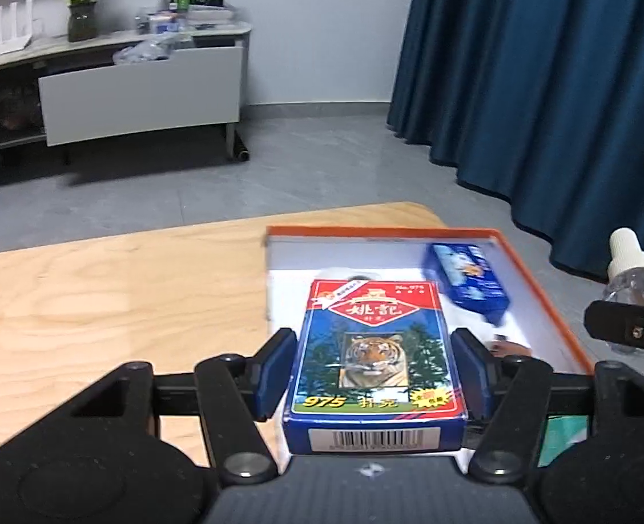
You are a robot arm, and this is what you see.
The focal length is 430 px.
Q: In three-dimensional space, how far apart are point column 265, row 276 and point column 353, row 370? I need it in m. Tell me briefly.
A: About 0.267 m, straight-line.
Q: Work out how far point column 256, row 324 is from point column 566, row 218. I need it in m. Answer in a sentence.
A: I'd say 1.073 m.
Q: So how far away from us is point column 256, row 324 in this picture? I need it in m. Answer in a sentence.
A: The camera is 0.354 m from point column 256, row 324.
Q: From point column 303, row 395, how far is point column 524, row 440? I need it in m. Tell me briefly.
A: Looks like 0.082 m.
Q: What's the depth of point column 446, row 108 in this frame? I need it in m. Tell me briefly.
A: 1.470 m from the camera.
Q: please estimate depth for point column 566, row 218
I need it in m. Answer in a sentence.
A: The camera is 1.088 m from point column 566, row 218.
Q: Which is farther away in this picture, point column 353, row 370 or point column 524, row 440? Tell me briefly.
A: Looks like point column 353, row 370.
